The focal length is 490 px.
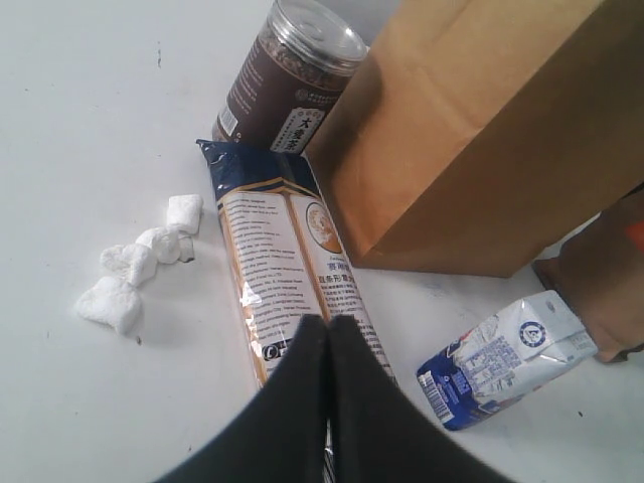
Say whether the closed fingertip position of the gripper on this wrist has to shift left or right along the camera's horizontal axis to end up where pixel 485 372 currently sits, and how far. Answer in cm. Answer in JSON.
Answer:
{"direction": "right", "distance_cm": 9.6}

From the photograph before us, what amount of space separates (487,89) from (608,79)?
0.065m

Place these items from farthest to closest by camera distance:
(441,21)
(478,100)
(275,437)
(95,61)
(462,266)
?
(462,266) → (95,61) → (441,21) → (478,100) → (275,437)

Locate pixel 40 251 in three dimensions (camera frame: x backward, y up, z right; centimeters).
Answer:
(-26.3, -1.7, -14.8)

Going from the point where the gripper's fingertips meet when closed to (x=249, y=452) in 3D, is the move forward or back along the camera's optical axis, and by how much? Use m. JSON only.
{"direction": "back", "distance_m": 0.054}

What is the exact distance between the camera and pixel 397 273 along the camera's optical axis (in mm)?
409

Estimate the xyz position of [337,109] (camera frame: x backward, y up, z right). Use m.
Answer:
(-0.427, 0.095, 0.014)

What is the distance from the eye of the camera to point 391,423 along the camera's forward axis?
7.3cm

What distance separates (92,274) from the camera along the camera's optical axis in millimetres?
269

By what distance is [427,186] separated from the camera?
0.322m

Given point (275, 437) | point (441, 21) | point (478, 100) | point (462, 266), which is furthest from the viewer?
point (462, 266)

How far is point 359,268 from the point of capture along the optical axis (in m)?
0.387

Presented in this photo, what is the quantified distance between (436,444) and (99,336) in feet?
0.733

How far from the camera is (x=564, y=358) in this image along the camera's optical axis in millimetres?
270

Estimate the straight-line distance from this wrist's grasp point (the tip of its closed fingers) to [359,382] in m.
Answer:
0.035

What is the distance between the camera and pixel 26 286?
247 millimetres

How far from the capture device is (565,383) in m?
0.436

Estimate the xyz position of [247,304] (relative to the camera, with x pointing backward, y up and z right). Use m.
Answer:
(-0.289, -0.050, -0.044)

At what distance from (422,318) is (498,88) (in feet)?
0.617

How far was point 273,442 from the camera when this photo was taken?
6.8 centimetres

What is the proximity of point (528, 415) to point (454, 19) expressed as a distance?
29.2 centimetres

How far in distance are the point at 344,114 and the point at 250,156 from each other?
0.335 ft

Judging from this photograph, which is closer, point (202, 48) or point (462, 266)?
point (462, 266)

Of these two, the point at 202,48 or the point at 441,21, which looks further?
the point at 202,48

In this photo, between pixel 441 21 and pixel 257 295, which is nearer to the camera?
pixel 257 295

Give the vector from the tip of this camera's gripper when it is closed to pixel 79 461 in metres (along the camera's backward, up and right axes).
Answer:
(-0.092, -0.071, -0.104)

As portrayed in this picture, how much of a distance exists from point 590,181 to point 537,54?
0.469ft
